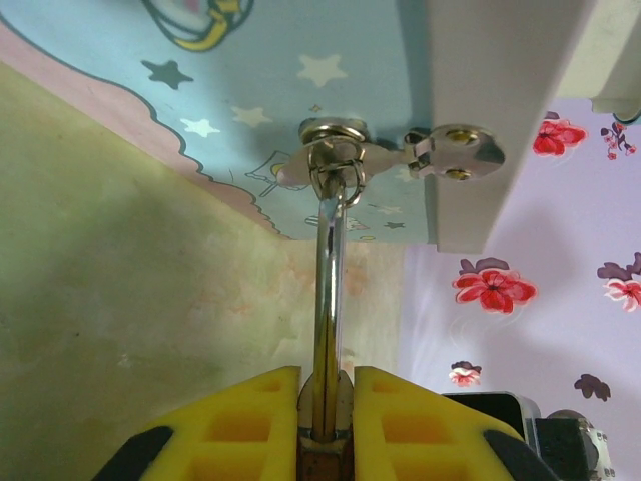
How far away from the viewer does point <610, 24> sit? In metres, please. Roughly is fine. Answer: About 0.19 m
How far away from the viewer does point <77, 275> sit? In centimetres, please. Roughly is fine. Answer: About 7 cm
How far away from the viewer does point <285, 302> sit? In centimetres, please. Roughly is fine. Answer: About 16 cm
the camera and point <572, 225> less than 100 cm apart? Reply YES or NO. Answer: YES
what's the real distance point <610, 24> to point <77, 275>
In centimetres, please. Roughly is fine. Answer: About 25 cm
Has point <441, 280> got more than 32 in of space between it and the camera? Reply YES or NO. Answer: NO
